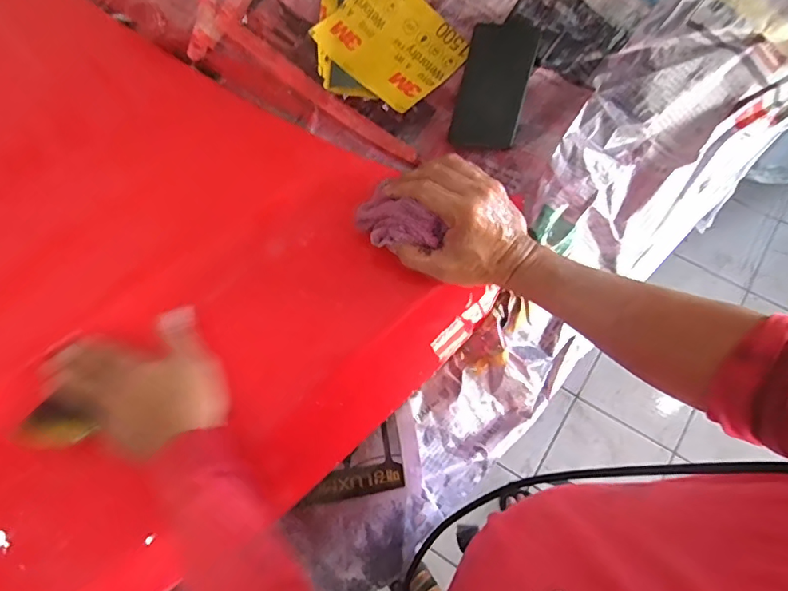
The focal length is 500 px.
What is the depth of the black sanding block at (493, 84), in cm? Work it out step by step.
Edge pixels: (511, 18), (477, 150)
Actual span ≈ 14.7 cm
Apparent span = √((511 - 477)² + (150 - 18)²) = 136 px
Distance from the camera = focal length · actual span / apparent span = 500 · 14.7 / 136 = 54.0 cm
